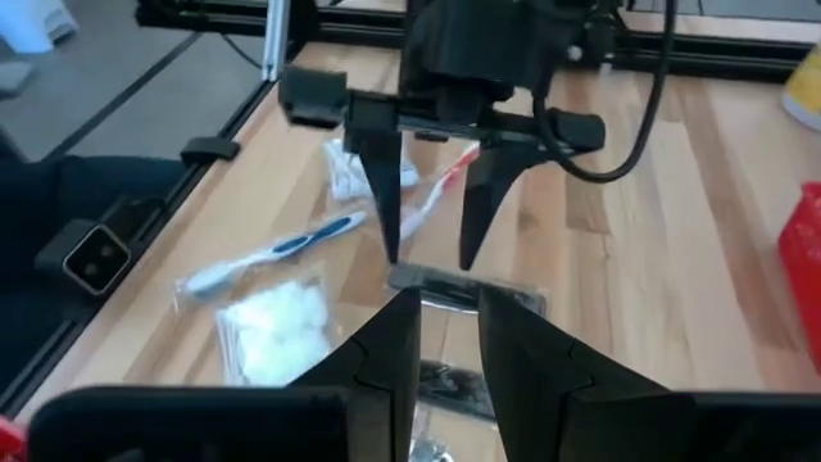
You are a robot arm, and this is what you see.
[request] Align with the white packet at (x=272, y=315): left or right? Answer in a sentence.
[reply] Horizontally, the white packet at (x=272, y=315) is offset from the gripper to the left.
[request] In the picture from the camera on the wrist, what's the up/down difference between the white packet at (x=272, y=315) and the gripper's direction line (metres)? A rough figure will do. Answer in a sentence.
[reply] Seen from the wrist camera, the white packet at (x=272, y=315) sits off the gripper axis vertically, at 0.10 meters down.
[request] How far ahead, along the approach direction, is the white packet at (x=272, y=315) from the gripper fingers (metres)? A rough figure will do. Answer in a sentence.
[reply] Along the gripper's pointing direction, the white packet at (x=272, y=315) lies ahead of the fingertips by 0.16 meters.
